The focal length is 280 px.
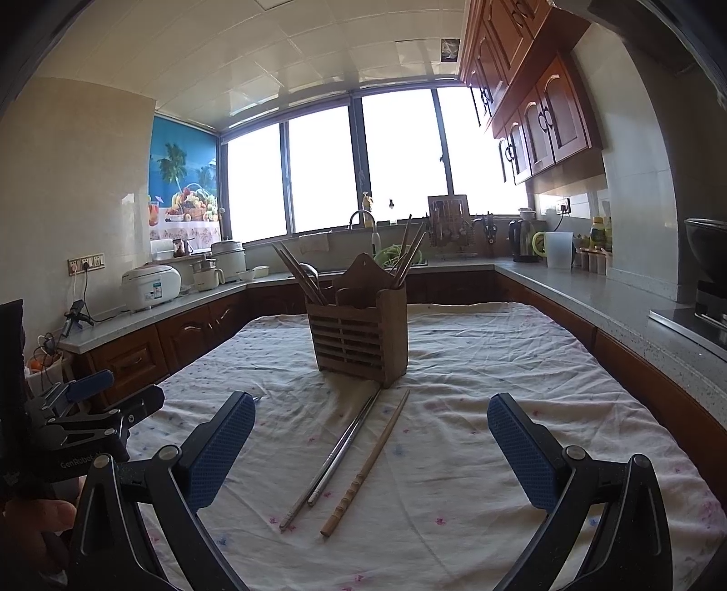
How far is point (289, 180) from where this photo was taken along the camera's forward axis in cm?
215.5

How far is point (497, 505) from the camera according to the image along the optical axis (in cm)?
16.6

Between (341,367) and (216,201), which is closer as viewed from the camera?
(341,367)

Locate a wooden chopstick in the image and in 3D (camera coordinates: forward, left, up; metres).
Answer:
(369, 463), at (0.243, 0.000, -0.147)

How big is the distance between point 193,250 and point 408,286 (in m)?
1.744

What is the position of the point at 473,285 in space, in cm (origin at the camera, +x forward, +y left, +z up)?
(135.5, -52.8, 13.4)

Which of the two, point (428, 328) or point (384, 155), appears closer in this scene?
point (428, 328)

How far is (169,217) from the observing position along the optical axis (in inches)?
63.95

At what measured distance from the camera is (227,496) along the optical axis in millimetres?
195

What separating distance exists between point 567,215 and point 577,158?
66.5 cm

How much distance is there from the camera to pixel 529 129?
1.051 metres

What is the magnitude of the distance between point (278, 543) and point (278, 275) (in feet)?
6.167

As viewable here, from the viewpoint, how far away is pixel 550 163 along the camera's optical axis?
921 millimetres

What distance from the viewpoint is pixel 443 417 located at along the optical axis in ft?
0.989

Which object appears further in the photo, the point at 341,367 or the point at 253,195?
the point at 253,195

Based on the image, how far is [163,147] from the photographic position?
143.2 cm

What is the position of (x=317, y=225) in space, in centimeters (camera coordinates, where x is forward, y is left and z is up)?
(221.9, 43.1, 72.0)

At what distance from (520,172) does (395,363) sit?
1579mm
